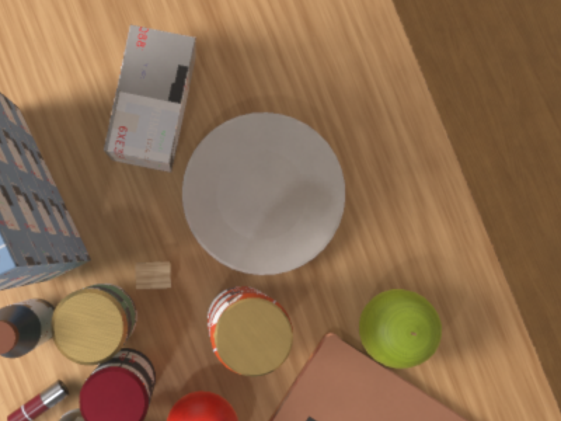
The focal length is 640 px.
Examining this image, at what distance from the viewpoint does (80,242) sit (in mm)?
680

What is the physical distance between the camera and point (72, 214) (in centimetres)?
69.5

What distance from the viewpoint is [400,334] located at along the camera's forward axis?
0.66 metres

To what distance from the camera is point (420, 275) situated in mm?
744

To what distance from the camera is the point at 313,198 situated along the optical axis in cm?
72.6

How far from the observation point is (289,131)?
2.351ft

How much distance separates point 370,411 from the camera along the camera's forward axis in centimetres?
71.5

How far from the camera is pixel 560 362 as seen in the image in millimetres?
1432
